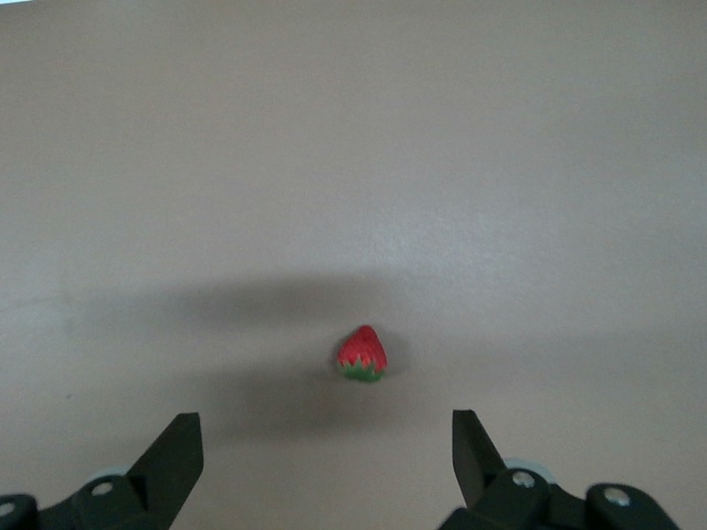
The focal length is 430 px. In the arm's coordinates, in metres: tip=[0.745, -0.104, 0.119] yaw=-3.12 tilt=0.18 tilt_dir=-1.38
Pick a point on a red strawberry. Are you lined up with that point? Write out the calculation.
Red strawberry: pixel (361, 359)
Spot straight below the gripper: (344, 366)
Error right in the image ≈ 0.012 m
Error up in the image ≈ 0.005 m
Image right, in the arm's axes = (cos(yaw), sin(yaw)) = (cos(-3.12), sin(-3.12)) = (-1.000, -0.022)
Image up, in the arm's axes = (-sin(yaw), cos(yaw)) = (0.022, -1.000)
Move = error right · image right + error up · image up = 0.012 · (-1.000, -0.022) + 0.005 · (0.022, -1.000) = (-0.012, -0.005) m
Goal = tip + move = (0.745, -0.104) + (-0.012, -0.005) = (0.733, -0.109) m
Distance to move = √((-0.012)² + (-0.005)²) = 0.013 m
Lined up (within 0.02 m)? 0.013 < 0.02, so yes
